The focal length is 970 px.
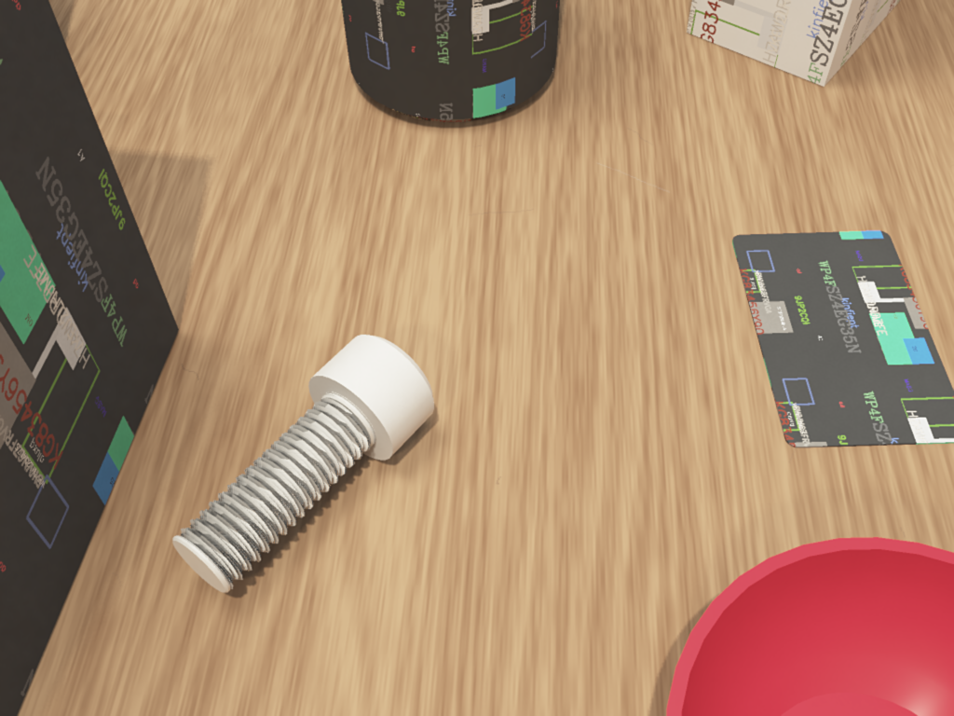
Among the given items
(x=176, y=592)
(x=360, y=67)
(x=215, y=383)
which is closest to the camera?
(x=176, y=592)

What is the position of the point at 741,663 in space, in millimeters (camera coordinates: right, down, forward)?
(61, 70, 223)

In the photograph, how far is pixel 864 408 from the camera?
28.6cm

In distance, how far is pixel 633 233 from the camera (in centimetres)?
33.3

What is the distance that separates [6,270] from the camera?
0.211 m

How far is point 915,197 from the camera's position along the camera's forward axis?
0.343 meters

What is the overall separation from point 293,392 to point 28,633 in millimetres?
97

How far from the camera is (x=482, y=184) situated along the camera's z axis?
34.9 centimetres

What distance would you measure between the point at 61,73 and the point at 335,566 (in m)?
0.139

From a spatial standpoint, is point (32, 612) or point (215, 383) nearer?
point (32, 612)

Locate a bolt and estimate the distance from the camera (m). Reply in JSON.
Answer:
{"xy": [310, 456], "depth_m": 0.253}

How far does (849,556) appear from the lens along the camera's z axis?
219 mm

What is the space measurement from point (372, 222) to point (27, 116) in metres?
0.140

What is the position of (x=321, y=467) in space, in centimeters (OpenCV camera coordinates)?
(-4.1, 2.9, 25.4)

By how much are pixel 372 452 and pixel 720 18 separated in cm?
23.8

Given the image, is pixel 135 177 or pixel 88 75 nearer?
pixel 135 177

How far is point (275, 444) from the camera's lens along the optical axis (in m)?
0.255

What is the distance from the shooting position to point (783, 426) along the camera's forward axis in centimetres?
28.2
